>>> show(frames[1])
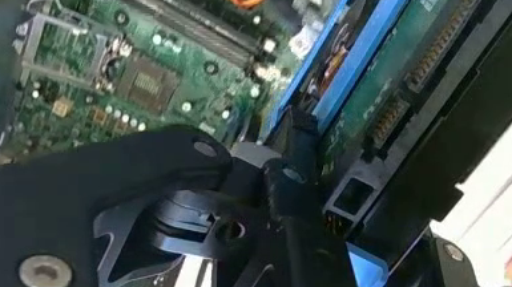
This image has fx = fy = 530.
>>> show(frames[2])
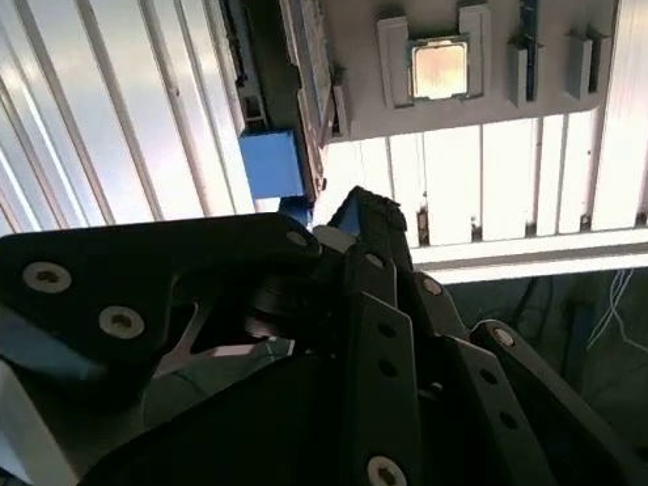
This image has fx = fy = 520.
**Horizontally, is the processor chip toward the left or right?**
right

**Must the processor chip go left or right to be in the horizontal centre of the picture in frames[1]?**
right

